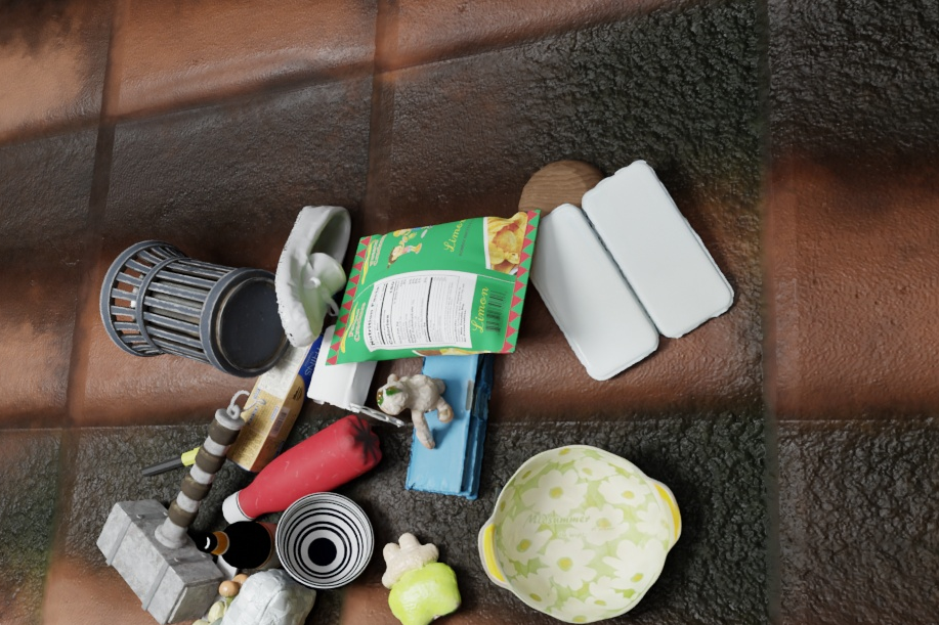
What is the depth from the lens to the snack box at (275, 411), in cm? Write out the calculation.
Opposite edges: (320, 335), (250, 472)
Physical span across the view ≈ 20.6 cm
Apparent span = √((320 − 250)² + (472 − 335)²) = 154 px
Focal length ≈ 940 px
Depth = focal length × physical span / apparent span = 940 × 20.6 / 154 = 125.7 cm
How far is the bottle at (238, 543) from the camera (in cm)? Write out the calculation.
Opposite edges: (191, 536), (275, 526)
Physical span across the view ≈ 10.5 cm
Apparent span = √((275 − 191)² + (536 − 526)²) = 85 px
Depth = focal length × physical span / apparent span = 940 × 10.5 / 85 = 116.1 cm
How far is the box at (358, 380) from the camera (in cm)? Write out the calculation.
Opposite edges: (307, 394), (407, 424)
Physical span across the view ≈ 13.2 cm
Apparent span = √((407 − 307)² + (424 − 394)²) = 104 px
Depth = focal length × physical span / apparent span = 940 × 13.2 / 104 = 119.3 cm
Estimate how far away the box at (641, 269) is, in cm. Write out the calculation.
Opposite edges: (547, 164), (655, 350)
Physical span across the view ≈ 25.0 cm
Apparent span = √((655 − 547)² + (350 − 164)²) = 215 px
Depth = focal length × physical span / apparent span = 940 × 25.0 / 215 = 109.3 cm
